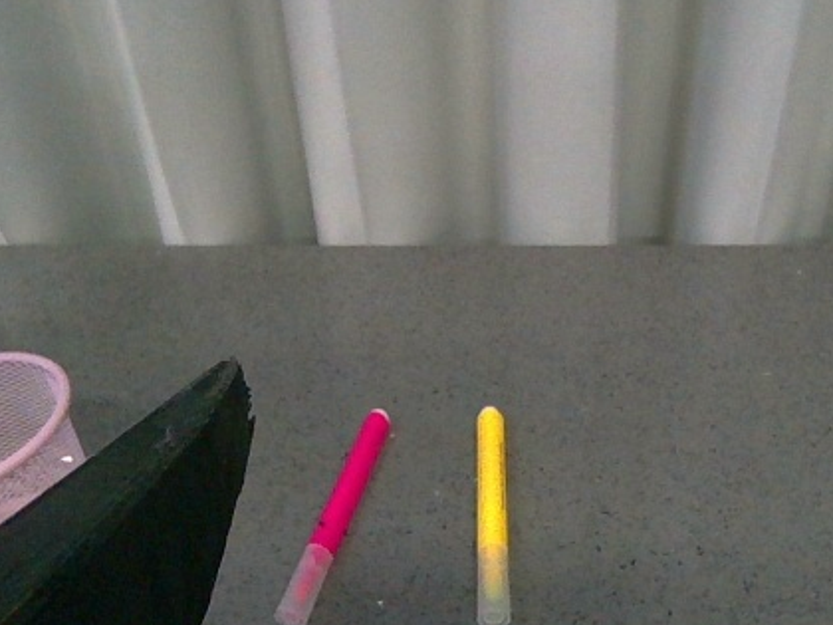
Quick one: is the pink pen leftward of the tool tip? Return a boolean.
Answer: True
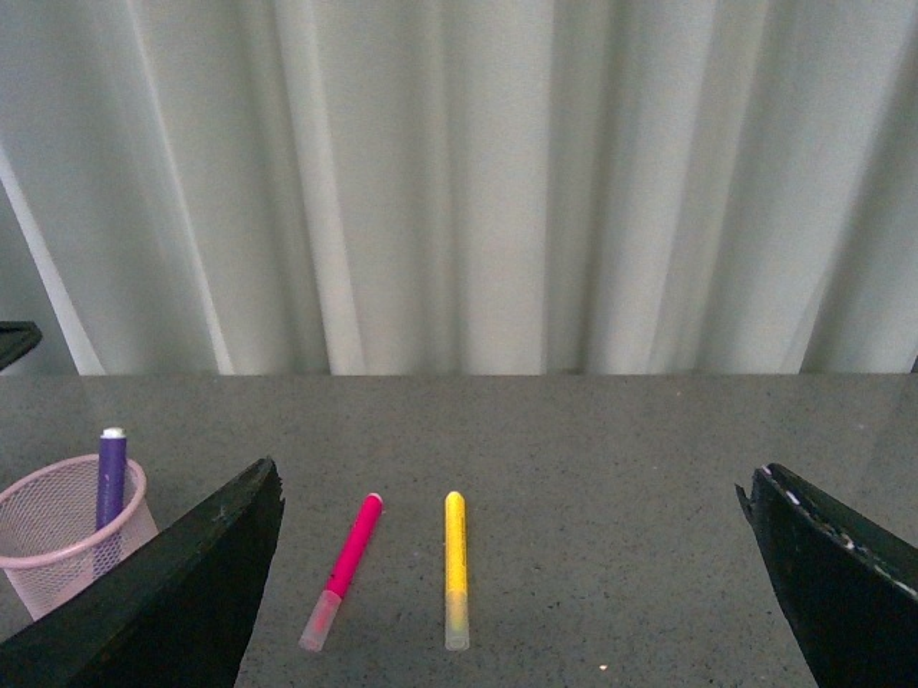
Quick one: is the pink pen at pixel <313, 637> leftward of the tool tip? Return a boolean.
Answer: True
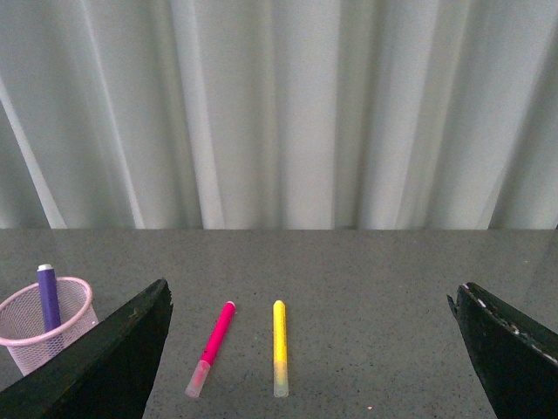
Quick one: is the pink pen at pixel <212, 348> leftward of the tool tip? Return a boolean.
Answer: True
